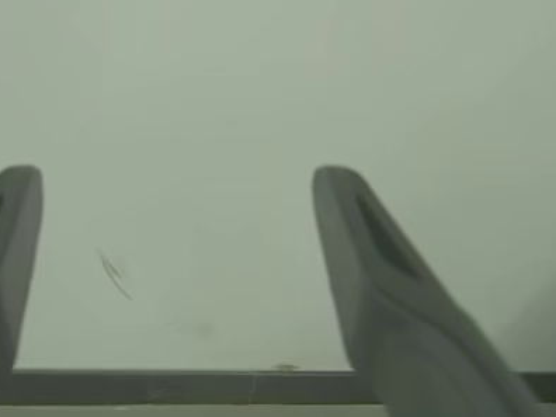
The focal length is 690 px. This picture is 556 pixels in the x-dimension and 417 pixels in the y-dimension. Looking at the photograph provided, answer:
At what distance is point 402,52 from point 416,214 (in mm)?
161

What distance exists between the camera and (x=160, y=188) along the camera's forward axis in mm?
576

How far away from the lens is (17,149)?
0.530 metres

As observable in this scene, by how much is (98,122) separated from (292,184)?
16.9cm

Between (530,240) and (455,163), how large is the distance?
0.405 feet

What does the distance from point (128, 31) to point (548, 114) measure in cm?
34.1

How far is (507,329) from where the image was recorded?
2.434 ft

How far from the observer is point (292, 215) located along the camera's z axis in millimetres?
611

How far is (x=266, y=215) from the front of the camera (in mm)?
608

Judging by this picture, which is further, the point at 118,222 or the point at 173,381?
the point at 173,381

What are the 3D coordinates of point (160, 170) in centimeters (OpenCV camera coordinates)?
(-9.5, -3.1, 56.3)

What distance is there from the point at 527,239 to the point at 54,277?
42.6 cm

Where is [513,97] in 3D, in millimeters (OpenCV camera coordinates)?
(185, -89, 564)

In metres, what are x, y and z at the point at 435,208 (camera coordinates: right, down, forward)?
(0.135, -0.002, 0.627)

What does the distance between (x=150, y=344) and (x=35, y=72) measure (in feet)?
1.014

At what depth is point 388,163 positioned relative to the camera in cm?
58.9

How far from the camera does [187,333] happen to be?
0.687 meters

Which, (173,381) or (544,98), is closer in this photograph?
(544,98)

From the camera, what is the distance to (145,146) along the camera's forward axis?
21.51 inches

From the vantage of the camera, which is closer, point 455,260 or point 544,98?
point 544,98

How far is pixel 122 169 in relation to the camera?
1.829 ft
